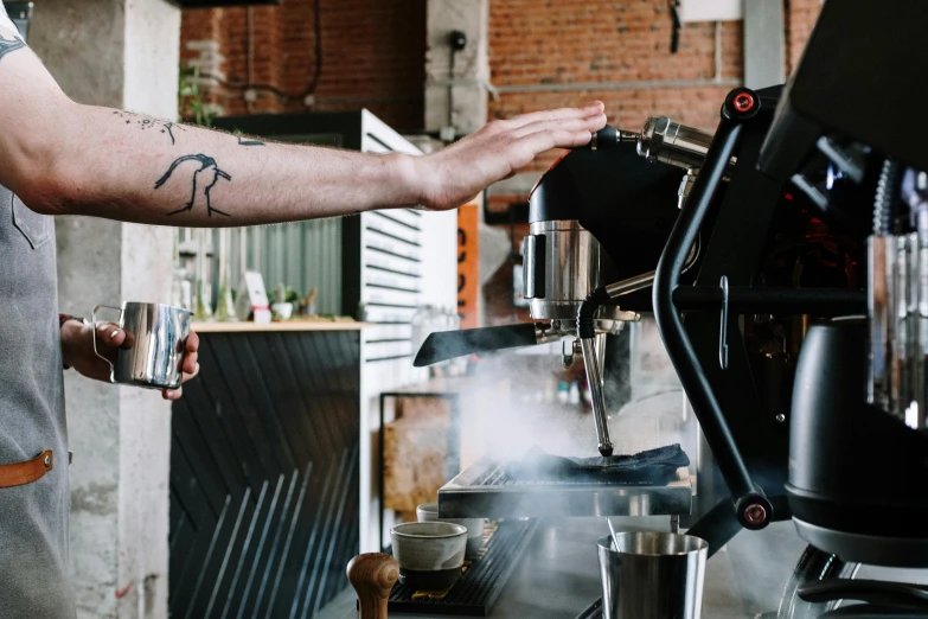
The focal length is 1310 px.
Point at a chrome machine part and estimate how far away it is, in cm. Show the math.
Position in the image: (596, 395)
Endpoints: (587, 338), (607, 455)
Span in pixels = sqrt((607 - 587)**2 + (455 - 338)**2) = 119 px
Physical span ~ 11.7 cm
Depth = focal length * physical span / span in pixels = 1310 * 11.7 / 119 = 128.8 cm
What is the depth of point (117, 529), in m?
2.176
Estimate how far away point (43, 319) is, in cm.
132.7
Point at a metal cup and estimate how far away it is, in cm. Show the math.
Position in the image: (148, 344)
Endpoints: (148, 304), (149, 388)
Span in pixels = sqrt((149 - 148)**2 + (388 - 304)**2) = 84 px
Physical span ~ 9.5 cm
Depth = focal length * physical span / span in pixels = 1310 * 9.5 / 84 = 148.2 cm
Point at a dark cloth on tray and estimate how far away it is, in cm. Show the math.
Position in the image: (601, 467)
Endpoints: (506, 470), (689, 465)
Span in pixels = sqrt((689 - 506)**2 + (470 - 465)**2) = 183 px
Physical span ~ 17.6 cm
Depth = focal length * physical span / span in pixels = 1310 * 17.6 / 183 = 126.0 cm
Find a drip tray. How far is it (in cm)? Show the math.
Position in the image: (557, 496)
Endpoints: (439, 493), (690, 498)
Span in pixels = sqrt((690 - 439)**2 + (498 - 493)**2) = 251 px
Physical span ~ 23.5 cm
Depth = focal length * physical span / span in pixels = 1310 * 23.5 / 251 = 122.6 cm
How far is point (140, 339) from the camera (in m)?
1.453
